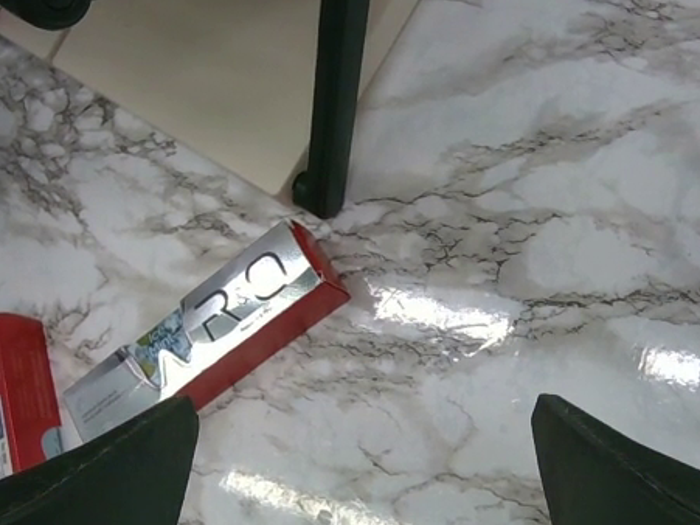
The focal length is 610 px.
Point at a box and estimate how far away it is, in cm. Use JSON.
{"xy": [280, 288], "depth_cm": 34.1}
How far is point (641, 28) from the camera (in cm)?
33.6
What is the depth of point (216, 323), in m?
0.351
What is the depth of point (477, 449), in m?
0.337
